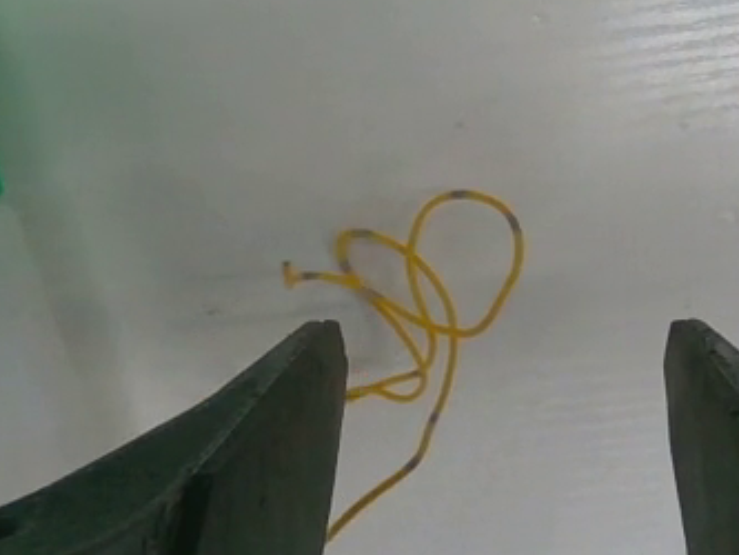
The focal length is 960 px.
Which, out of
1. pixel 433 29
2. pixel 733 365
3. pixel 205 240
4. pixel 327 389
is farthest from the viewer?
pixel 205 240

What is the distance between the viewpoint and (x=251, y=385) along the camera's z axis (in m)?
0.12

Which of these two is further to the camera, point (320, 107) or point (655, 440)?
point (655, 440)

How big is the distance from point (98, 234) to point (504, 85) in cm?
8.4

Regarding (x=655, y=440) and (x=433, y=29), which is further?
(x=655, y=440)

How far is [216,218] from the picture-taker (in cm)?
19.2

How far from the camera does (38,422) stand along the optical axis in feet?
0.71

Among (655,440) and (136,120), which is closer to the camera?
(136,120)

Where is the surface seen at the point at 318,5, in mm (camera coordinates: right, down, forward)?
(-9, -49, 172)

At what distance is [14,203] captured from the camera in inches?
7.64

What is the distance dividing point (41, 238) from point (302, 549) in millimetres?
102

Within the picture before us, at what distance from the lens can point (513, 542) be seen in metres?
0.22

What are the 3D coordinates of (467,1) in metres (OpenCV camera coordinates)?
(0.018, -0.049, 0.169)

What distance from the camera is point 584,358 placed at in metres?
0.20

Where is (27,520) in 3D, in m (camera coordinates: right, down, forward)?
(-0.026, 0.019, 0.081)

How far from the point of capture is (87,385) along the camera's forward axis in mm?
211

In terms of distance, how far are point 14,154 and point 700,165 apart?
13.0cm

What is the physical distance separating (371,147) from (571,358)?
0.201 ft

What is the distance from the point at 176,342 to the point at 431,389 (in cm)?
5.3

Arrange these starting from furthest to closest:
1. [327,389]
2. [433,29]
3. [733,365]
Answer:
[433,29] > [327,389] > [733,365]

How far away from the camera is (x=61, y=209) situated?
19.4cm

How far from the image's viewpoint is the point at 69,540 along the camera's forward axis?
0.07 m
